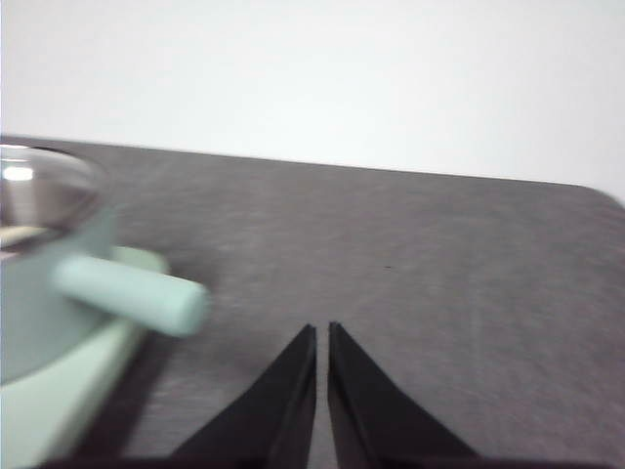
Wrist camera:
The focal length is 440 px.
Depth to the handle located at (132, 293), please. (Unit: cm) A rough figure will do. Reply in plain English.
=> The handle located at (132, 293) sits 24 cm from the camera.
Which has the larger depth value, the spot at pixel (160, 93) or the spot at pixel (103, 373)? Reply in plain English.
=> Between the spot at pixel (160, 93) and the spot at pixel (103, 373), the one lying at greater depth is the spot at pixel (160, 93).
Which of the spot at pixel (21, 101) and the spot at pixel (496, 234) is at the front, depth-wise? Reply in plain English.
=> Between the spot at pixel (21, 101) and the spot at pixel (496, 234), the one closer to the camera is the spot at pixel (496, 234).
